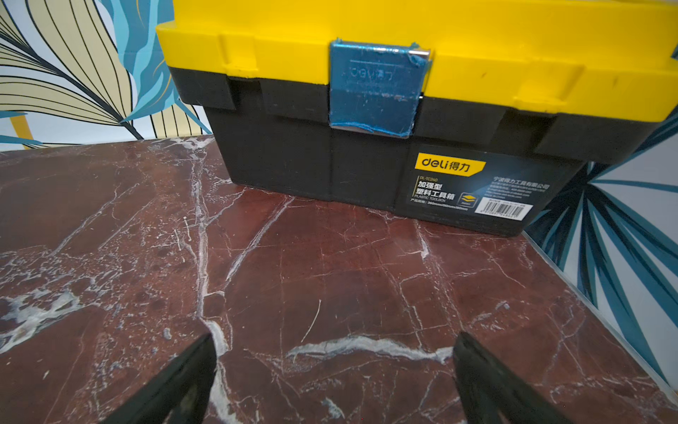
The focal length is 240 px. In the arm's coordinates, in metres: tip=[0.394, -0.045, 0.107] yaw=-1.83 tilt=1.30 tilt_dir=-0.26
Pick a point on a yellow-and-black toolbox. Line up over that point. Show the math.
Yellow-and-black toolbox: pixel (330, 158)
Spot straight below the gripper: (331, 403)
Gap right in the image ~ -0.004 m
Gap up in the image ~ 0.167 m
Image right, in the arm's axes = (cos(yaw), sin(yaw)) = (cos(-1.83), sin(-1.83)) = (-0.256, -0.967)
Image up, in the arm's axes = (-sin(yaw), cos(yaw)) = (0.967, -0.256)
Move = gap right * image right + gap up * image up = -0.004 * (-0.256, -0.967) + 0.167 * (0.967, -0.256) = (0.163, -0.039) m
Target = tip + move = (0.394, -0.045) + (0.163, -0.039) = (0.557, -0.084) m
Distance to move = sqrt(0.163**2 + (-0.039)**2) = 0.168 m
Lined up already (within 0.02 m)? 0.168 >= 0.02, so no
